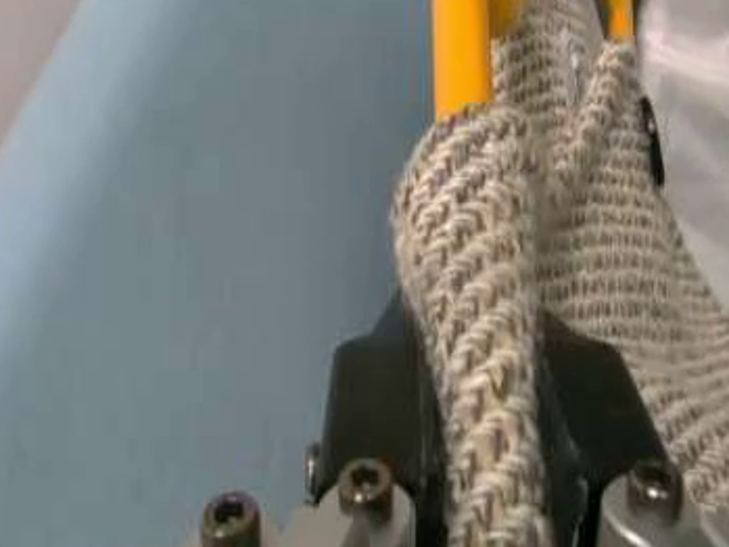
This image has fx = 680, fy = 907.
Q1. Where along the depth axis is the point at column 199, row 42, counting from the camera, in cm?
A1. 53.6 cm

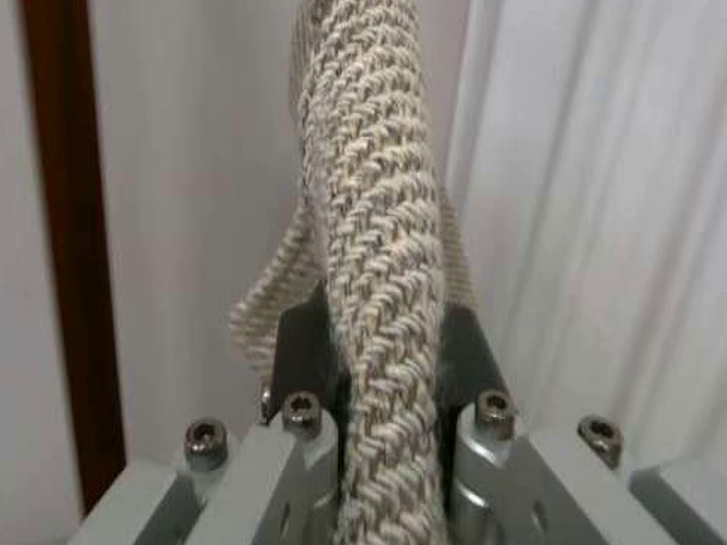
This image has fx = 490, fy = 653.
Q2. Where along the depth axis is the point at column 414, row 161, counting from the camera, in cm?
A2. 11.8 cm

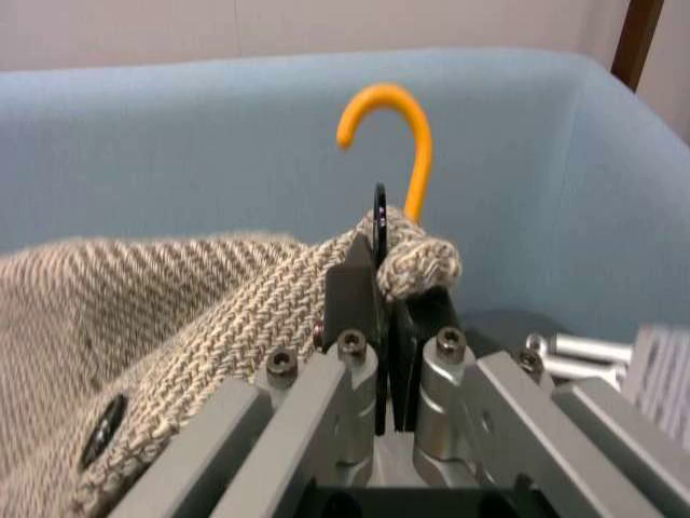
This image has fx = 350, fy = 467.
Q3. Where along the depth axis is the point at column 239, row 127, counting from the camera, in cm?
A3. 55.3 cm

